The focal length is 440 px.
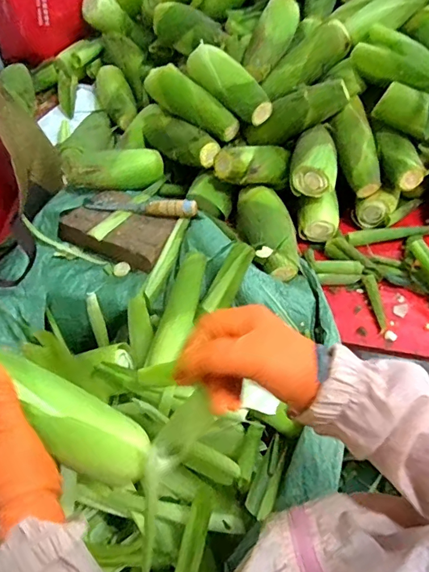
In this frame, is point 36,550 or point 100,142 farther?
point 100,142

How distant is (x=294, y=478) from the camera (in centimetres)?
58.1

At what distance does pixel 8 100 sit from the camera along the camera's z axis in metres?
0.65

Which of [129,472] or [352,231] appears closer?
[129,472]

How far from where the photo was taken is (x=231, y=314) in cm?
36.3

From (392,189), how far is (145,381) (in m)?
0.53

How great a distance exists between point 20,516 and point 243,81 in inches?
28.28

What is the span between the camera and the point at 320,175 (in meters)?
0.72

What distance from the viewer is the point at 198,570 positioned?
22.85 inches

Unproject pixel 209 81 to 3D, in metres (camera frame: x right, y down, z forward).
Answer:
(-0.009, -0.370, 0.802)

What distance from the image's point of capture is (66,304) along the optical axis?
749mm

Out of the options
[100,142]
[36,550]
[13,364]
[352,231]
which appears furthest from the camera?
[100,142]

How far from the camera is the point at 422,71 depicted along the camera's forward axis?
0.71 metres

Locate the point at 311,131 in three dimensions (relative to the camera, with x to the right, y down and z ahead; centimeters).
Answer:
(17.3, -27.6, 79.2)

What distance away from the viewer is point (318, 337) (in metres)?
0.67

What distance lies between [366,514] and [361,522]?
0.42 inches

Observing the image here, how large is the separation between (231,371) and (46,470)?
0.627ft

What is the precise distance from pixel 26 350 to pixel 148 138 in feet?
1.81

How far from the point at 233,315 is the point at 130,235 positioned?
42.2 centimetres

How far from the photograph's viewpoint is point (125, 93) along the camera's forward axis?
978mm

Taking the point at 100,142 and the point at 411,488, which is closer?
the point at 411,488

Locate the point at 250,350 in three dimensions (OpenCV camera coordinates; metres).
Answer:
(0.027, 0.049, 0.335)

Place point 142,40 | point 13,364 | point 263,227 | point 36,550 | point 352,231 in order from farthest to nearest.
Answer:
point 142,40 > point 352,231 > point 263,227 > point 13,364 > point 36,550
